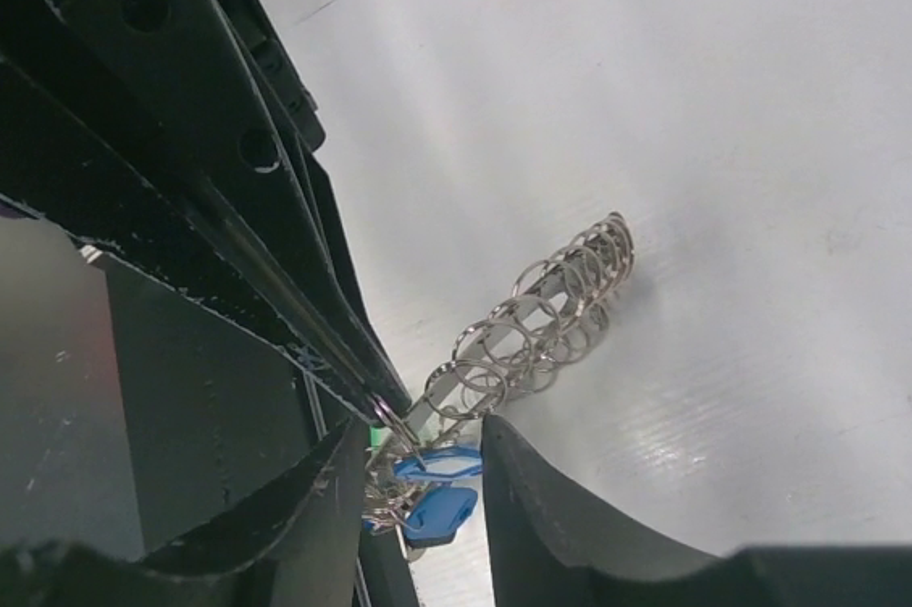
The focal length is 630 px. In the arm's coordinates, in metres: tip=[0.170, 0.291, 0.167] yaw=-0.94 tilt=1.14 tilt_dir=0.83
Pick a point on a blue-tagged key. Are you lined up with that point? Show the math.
Blue-tagged key: pixel (446, 507)
Spot straight below the gripper: (457, 440)
Offset right in the image ≈ -0.011 m
Offset up in the image ≈ -0.018 m
Image right, in the arm's axes = (cos(yaw), sin(yaw)) = (cos(-0.94), sin(-0.94)) = (0.590, -0.808)
Image up, in the arm's axes = (-sin(yaw), cos(yaw)) = (0.808, 0.590)
Move = offset right × image right + offset up × image up = -0.011 × (0.590, -0.808) + (-0.018) × (0.808, 0.590) = (-0.021, -0.002) m
Goal = tip + move = (0.170, 0.291) + (-0.021, -0.002) = (0.149, 0.289) m
Distance to move = √((-0.021)² + (-0.002)²) = 0.021 m
Lined up (within 0.02 m)? 0.021 ≥ 0.02, so no
